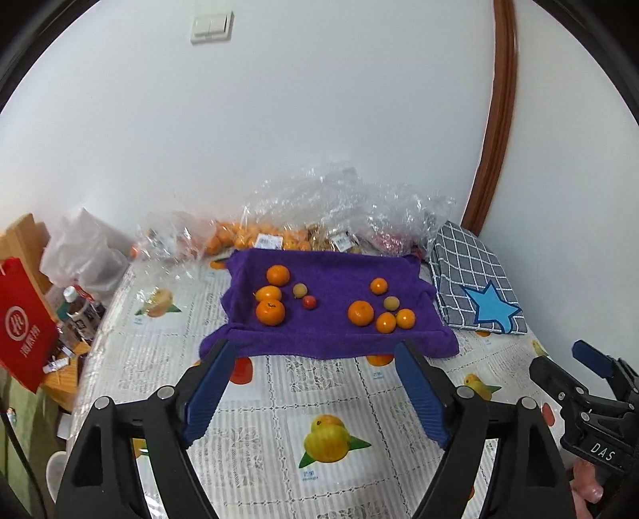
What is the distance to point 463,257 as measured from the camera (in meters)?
0.521

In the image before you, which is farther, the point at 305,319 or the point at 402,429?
the point at 305,319

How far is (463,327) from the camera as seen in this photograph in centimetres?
39.0

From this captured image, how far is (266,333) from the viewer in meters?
0.316

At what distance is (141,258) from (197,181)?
0.804ft

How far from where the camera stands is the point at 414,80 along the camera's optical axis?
433 mm

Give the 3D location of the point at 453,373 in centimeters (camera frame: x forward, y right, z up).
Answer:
(32.2, 21.7, -15.2)

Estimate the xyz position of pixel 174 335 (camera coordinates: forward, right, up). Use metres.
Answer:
(0.324, -0.215, -0.090)

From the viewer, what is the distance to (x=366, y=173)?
1.905ft

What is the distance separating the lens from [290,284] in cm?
44.6

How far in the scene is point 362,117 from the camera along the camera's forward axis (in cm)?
48.9

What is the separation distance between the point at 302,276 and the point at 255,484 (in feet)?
1.180

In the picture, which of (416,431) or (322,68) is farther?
(322,68)

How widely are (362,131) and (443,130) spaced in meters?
0.250

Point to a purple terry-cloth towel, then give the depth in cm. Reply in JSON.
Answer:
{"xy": [330, 319], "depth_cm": 39.0}

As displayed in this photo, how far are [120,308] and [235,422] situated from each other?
30.0 cm

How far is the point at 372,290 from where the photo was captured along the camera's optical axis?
0.443m

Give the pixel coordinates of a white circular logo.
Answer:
(22,323)

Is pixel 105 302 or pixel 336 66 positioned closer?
pixel 336 66
